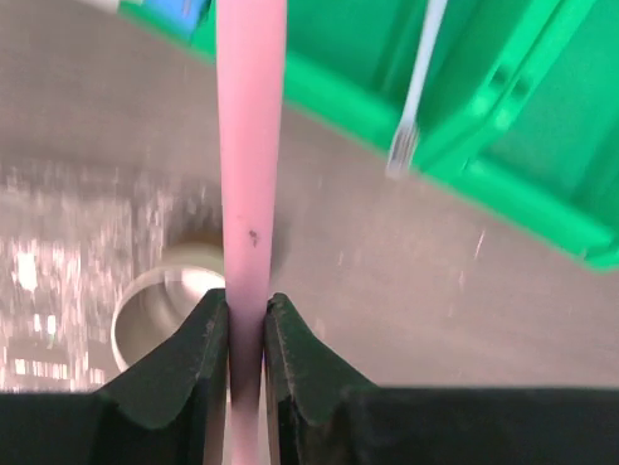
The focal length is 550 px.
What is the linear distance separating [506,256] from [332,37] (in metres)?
0.171

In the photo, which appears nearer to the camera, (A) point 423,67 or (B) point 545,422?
(B) point 545,422

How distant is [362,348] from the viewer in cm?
37.1

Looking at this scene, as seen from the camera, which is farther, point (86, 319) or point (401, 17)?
point (401, 17)

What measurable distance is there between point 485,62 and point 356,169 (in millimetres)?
104

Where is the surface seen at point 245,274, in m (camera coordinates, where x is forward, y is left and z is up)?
(0.114, 0.014, -0.009)

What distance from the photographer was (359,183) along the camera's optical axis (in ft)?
1.101

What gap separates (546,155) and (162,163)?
0.746 ft

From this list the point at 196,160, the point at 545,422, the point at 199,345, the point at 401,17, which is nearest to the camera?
the point at 545,422

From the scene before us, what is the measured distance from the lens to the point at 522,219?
30.4 centimetres

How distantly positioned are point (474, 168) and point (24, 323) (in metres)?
0.244

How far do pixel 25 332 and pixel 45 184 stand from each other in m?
0.105

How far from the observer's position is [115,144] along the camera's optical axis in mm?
326

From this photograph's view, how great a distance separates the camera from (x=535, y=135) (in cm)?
32.6

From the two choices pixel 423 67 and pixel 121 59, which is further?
pixel 121 59

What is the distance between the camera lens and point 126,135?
0.324m

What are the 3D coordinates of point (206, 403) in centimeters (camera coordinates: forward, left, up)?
(7.5, 1.4, -2.4)

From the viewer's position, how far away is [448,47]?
0.308m

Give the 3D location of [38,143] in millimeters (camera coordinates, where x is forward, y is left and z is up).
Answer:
(325, 170, 56)

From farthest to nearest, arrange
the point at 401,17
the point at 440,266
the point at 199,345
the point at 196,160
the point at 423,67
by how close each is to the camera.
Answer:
the point at 440,266 > the point at 196,160 > the point at 401,17 > the point at 423,67 > the point at 199,345

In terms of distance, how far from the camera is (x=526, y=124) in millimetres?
323

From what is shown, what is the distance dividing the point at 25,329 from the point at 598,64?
340 millimetres

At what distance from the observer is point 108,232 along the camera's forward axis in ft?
1.123
